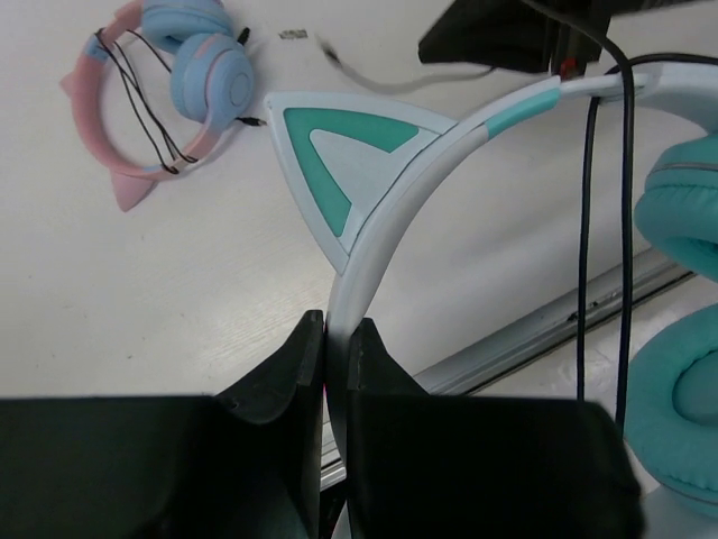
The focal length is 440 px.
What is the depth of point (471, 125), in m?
0.114
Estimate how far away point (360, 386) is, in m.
0.086
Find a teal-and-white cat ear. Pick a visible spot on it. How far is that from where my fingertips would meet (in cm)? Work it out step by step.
Where the fingertips would meet: pixel (341, 323), depth ~ 14.9 cm
Teal-and-white cat ear: pixel (344, 146), depth ~ 11.5 cm
Forward = object depth - fingertip depth = 11.5 - 14.9 = -3.4 cm
Right of the fingertips ~ 0.2 cm
Down from the fingertips ~ -5.0 cm
Distance = sqrt(forward**2 + right**2 + down**2) = sqrt((-3.4)**2 + 0.2**2 + (-5.0)**2) = 6.0 cm
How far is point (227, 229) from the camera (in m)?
0.475
